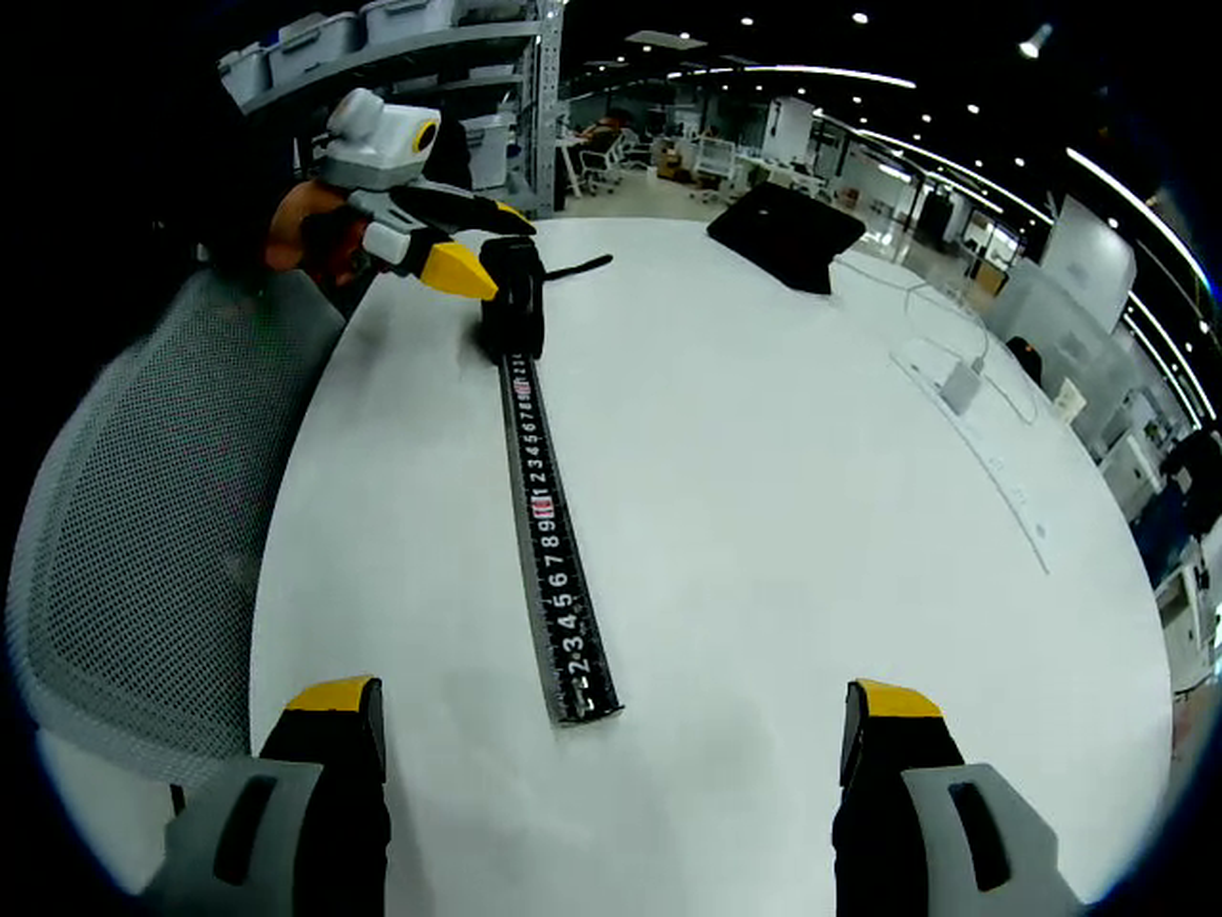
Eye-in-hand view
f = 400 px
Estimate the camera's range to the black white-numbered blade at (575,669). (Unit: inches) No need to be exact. I'd estimate 6 inches.
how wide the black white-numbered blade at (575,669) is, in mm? I'd say 26 millimeters.
